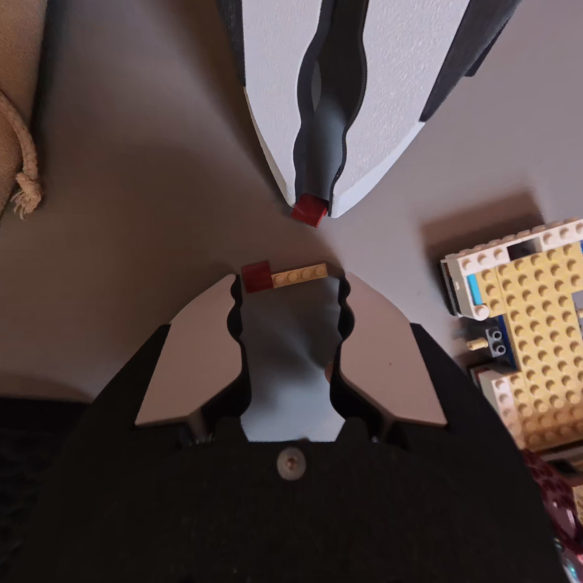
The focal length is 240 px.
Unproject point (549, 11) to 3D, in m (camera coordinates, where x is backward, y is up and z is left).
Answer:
(-0.130, 0.149, -0.137)

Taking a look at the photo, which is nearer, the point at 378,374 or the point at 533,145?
the point at 378,374

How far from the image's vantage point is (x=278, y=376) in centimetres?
15.1

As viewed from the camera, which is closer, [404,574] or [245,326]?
[404,574]

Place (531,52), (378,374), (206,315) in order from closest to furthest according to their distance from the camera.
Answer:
(378,374) → (206,315) → (531,52)

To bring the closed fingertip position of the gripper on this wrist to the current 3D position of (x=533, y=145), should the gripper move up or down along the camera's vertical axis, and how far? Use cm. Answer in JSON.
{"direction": "up", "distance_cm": 7.3}

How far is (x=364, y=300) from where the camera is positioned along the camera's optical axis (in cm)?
10.4

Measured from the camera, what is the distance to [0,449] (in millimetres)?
139

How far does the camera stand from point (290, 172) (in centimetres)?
11.4

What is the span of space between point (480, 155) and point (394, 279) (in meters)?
0.083

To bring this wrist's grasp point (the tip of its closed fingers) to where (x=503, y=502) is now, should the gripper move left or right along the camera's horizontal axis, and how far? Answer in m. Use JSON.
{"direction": "right", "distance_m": 0.041}

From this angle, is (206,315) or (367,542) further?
(206,315)

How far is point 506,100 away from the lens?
134 mm

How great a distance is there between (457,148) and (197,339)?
0.549 ft

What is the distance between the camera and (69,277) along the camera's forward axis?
152mm

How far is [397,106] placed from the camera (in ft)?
0.277

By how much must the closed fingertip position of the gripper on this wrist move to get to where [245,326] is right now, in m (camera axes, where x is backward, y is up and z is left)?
(-0.006, -0.030, 0.028)

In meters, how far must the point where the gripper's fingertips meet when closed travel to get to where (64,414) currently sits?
0.161

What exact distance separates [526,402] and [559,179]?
12.3 cm

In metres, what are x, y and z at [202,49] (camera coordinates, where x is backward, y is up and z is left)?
(-0.139, 0.138, 0.051)

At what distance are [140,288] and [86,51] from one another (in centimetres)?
14.0

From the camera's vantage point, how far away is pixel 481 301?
12.4 cm

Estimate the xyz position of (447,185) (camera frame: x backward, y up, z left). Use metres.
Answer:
(-0.139, 0.060, -0.089)

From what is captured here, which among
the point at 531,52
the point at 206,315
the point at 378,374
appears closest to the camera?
the point at 378,374

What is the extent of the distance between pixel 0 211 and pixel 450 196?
0.267 m

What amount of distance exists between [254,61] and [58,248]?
0.155 m

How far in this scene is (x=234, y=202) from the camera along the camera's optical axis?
0.475 feet
